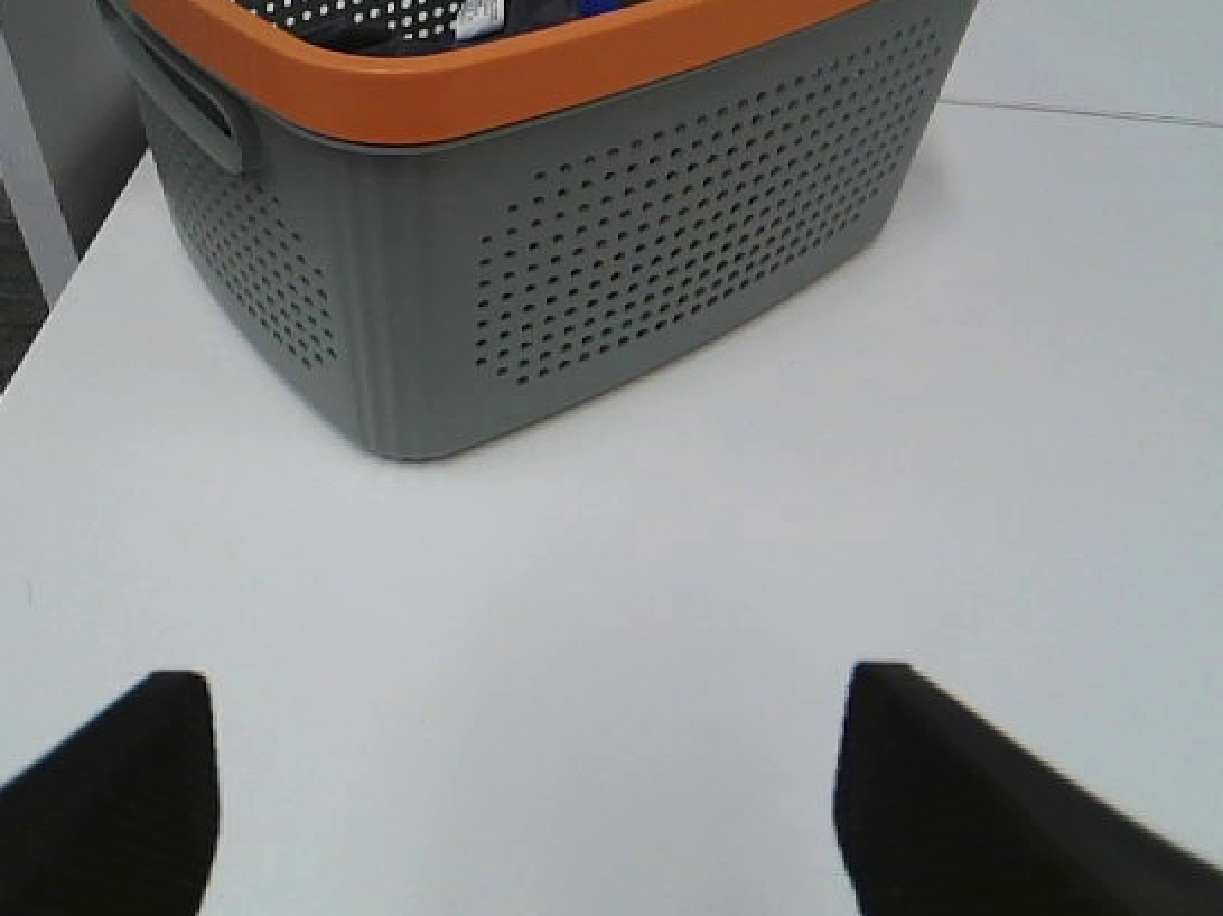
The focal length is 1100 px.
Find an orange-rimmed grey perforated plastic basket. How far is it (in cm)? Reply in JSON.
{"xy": [664, 236], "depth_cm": 44.6}
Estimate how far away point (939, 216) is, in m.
0.619
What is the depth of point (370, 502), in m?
0.465
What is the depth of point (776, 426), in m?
0.505
